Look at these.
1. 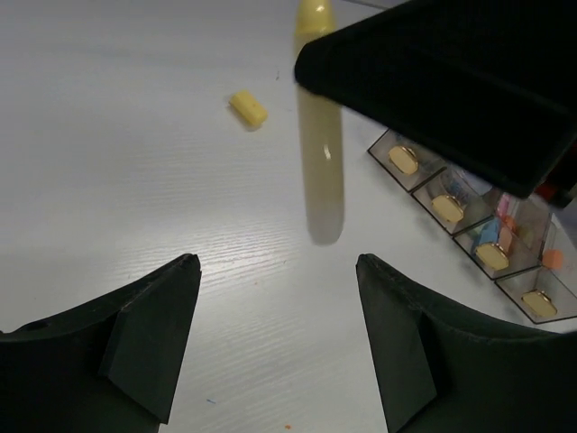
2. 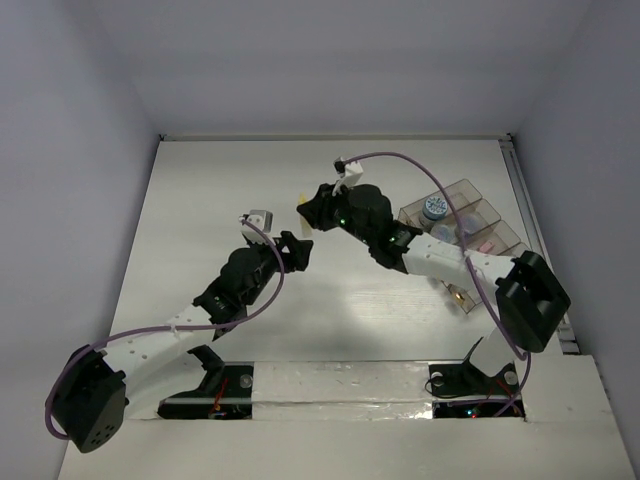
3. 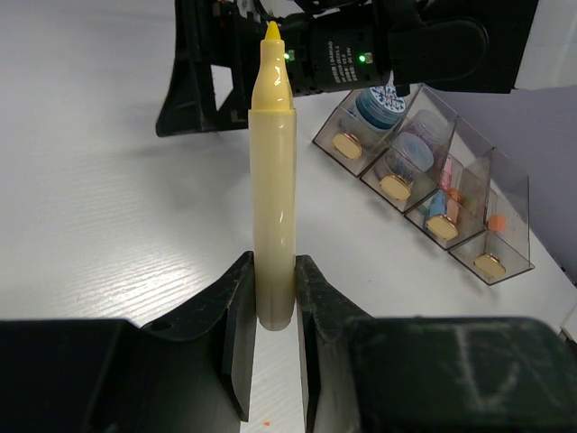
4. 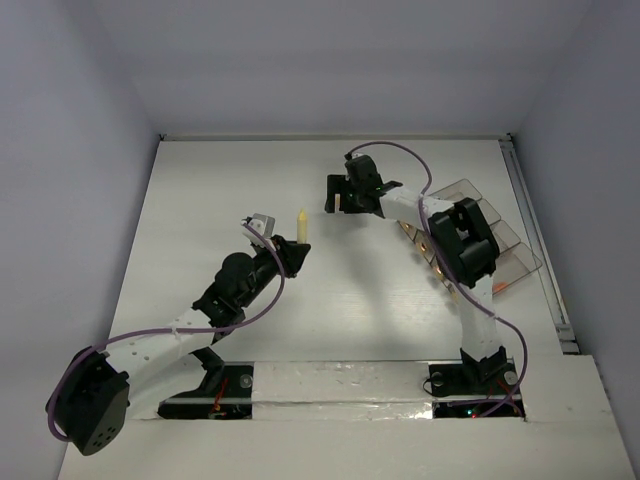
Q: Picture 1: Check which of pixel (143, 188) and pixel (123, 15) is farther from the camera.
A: pixel (123, 15)
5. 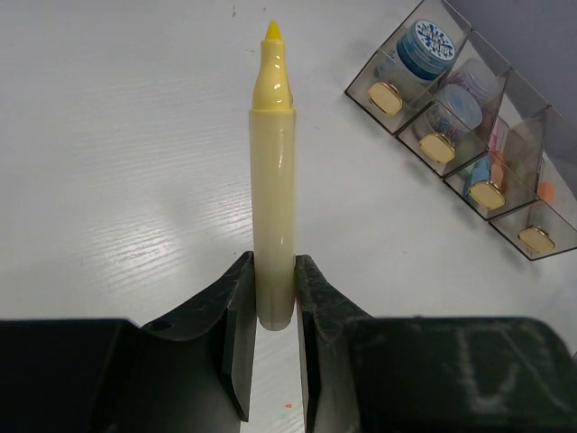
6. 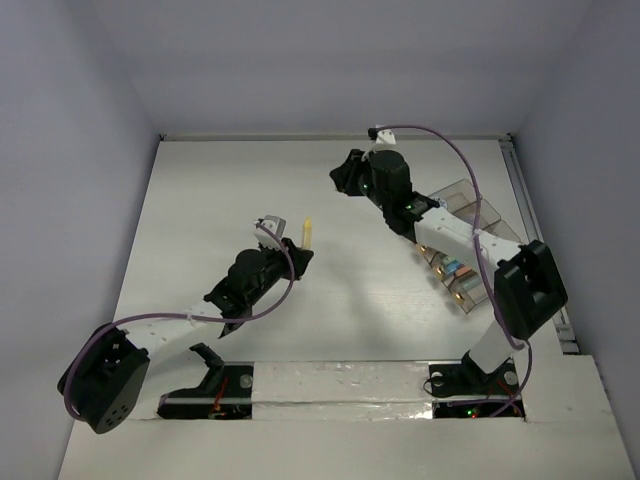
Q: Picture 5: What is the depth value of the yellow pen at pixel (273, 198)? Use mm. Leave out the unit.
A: 109
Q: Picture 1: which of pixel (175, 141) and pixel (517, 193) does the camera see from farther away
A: pixel (175, 141)
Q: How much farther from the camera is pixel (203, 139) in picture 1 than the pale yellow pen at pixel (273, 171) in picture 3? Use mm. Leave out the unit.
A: 245
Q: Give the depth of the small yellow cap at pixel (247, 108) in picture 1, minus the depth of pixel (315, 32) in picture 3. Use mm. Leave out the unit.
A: 128
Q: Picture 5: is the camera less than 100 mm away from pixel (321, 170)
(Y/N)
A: N
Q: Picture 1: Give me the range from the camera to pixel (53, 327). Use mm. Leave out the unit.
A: 72
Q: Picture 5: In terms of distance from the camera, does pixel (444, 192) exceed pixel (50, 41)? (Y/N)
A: Y
